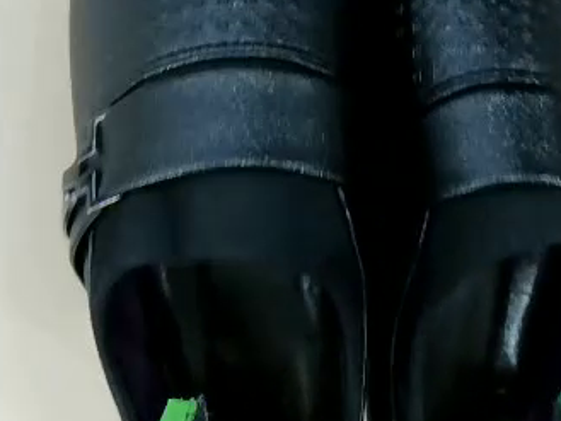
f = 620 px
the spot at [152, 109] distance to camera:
12.7 cm
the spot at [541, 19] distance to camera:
13.6 cm
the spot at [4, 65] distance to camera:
20.3 cm
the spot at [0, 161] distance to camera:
21.4 cm
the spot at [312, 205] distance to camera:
11.7 cm
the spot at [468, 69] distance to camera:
13.4 cm
